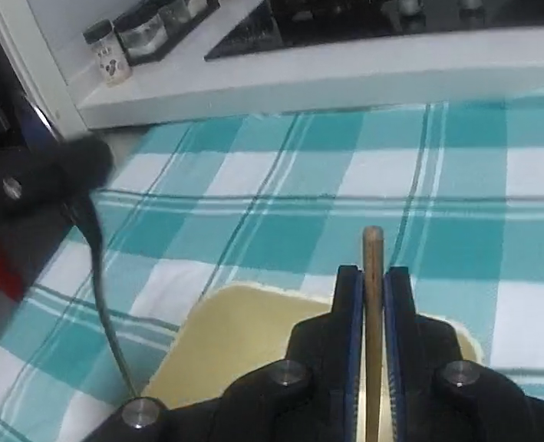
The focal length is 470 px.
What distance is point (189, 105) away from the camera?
0.677m

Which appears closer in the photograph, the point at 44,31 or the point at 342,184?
the point at 342,184

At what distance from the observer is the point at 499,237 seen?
0.368 metres

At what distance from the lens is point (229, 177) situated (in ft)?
1.866

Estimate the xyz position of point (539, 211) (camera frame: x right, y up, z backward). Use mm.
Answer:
(233, 3, -368)

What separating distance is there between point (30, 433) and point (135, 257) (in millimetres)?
234

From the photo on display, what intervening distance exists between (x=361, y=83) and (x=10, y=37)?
569 mm

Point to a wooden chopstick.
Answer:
(369, 391)

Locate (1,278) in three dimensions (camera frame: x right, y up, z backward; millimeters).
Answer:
(-1089, -259, -1658)

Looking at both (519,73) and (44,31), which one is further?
(44,31)

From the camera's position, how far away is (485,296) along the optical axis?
13.21 inches

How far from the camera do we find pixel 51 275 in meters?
0.557

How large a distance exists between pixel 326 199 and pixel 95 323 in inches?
10.97

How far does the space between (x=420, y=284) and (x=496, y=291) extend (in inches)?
2.48

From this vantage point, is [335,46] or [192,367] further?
[335,46]

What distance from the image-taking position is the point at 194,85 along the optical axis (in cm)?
67.2

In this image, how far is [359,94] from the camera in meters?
0.554

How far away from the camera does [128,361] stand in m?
0.419
